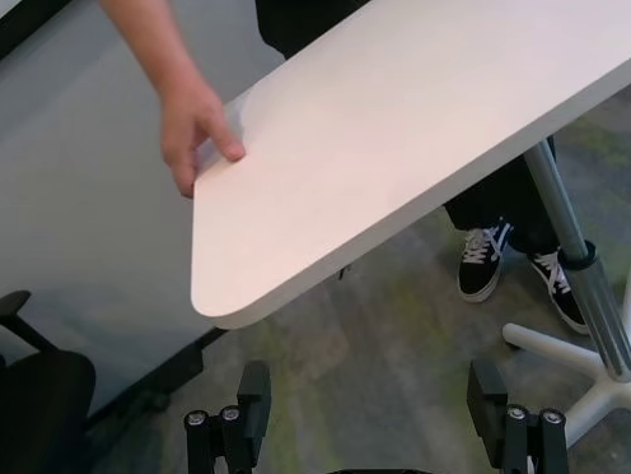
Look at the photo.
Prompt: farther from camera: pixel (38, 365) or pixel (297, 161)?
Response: My answer is pixel (38, 365).

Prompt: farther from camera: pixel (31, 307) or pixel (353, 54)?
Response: My answer is pixel (31, 307).

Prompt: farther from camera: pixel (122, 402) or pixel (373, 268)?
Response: My answer is pixel (122, 402).

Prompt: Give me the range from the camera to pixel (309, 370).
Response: It's 1.40 m away.

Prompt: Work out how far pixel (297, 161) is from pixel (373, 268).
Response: Roughly 1.13 m.

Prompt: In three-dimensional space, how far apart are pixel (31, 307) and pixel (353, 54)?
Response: 1.40 m or so.

